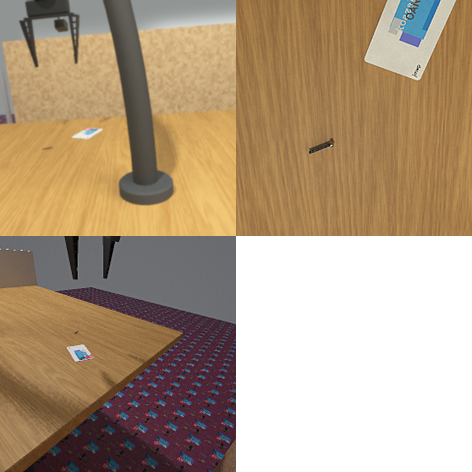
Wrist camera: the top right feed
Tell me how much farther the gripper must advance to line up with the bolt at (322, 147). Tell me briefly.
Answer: 190 mm forward.
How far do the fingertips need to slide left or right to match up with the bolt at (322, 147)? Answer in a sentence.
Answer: My estimate is 23 mm to the left.
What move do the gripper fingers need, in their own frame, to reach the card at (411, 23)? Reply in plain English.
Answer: 56 mm to the right, 19 mm up and 195 mm forward, gripper frame.
